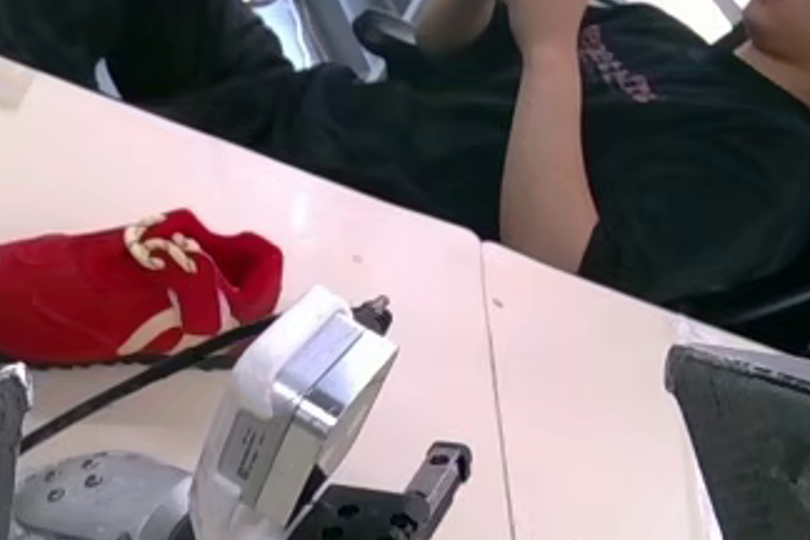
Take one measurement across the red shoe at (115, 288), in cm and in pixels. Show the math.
Actual span ≈ 6.7 cm
Edge pixels: (105, 232), (130, 362)
Span in the image = √((130 − 105)² + (362 − 232)²) = 132 px
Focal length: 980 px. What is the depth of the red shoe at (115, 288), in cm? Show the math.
Depth = focal length × actual span ÷ span in the image = 980 × 6.7 ÷ 132 = 49.7 cm
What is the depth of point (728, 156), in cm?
90.9
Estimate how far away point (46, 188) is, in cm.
58.2
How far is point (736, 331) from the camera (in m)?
0.955
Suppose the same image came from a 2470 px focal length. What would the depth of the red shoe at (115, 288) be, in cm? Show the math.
Depth = focal length × actual span ÷ span in the image = 2470 × 6.7 ÷ 132 = 125.4 cm
